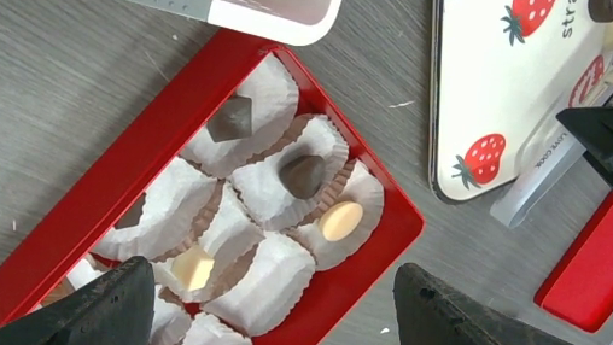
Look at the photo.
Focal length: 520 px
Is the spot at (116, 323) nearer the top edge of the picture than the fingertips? No
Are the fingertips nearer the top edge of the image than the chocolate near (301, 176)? No
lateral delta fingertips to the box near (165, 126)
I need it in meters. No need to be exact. Left 0.06 m
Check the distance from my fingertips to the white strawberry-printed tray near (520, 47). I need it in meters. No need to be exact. 0.39 m
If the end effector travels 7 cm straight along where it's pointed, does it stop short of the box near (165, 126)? Yes
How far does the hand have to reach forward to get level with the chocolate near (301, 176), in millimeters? 172 mm
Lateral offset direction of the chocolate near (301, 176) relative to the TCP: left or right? Right
